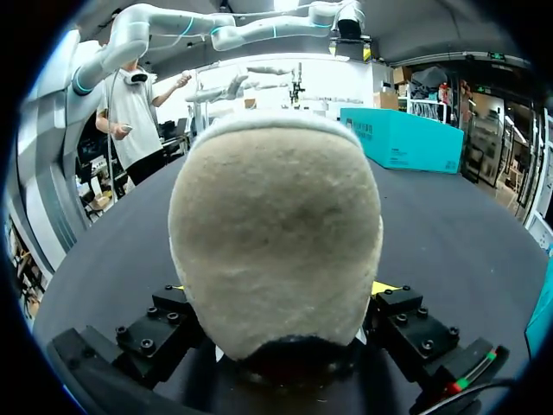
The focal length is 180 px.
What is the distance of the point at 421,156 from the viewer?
346 millimetres

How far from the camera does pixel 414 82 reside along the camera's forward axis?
2229 millimetres

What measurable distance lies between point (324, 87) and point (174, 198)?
14.405ft

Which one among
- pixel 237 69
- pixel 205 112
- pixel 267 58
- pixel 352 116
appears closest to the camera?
pixel 352 116

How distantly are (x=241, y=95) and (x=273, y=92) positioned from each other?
6.396 feet

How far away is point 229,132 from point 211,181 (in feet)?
0.048

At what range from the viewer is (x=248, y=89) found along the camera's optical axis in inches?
77.12

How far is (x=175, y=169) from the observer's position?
468 millimetres

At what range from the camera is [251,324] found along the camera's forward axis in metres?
0.047

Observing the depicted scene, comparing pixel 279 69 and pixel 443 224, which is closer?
pixel 443 224

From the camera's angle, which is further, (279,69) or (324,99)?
(324,99)

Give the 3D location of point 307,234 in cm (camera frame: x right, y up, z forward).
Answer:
(0.5, -0.6, 4.6)

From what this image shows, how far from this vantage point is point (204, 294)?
1.89 inches

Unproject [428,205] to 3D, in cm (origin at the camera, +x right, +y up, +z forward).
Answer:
(21.9, 1.2, 22.5)

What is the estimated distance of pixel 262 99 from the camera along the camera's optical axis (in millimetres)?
3505

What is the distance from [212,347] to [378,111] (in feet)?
1.593

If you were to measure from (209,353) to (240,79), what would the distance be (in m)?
1.631

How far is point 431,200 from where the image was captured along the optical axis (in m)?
0.238

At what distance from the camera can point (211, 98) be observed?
153.5cm

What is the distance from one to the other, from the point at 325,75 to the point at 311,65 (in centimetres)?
40.1

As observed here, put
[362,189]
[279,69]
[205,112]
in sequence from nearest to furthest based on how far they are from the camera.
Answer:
[362,189]
[279,69]
[205,112]

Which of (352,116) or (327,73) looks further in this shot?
(327,73)

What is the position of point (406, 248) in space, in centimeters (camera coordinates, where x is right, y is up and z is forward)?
(12.0, -3.6, 15.5)
